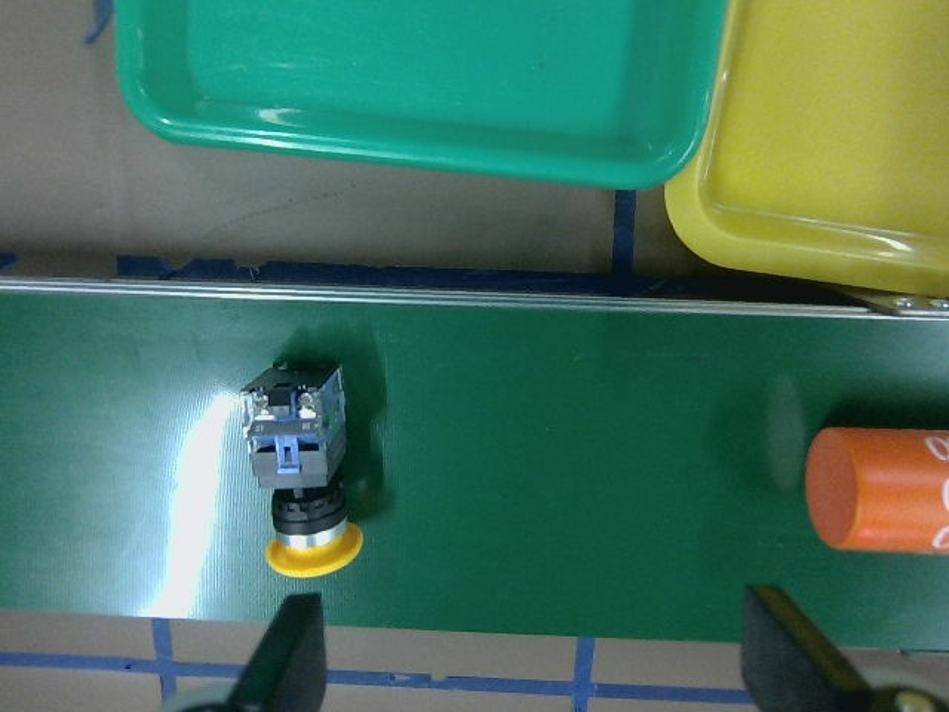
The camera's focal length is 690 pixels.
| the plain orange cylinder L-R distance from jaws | Right by 135 mm. |
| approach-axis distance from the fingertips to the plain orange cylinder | 94 mm. |
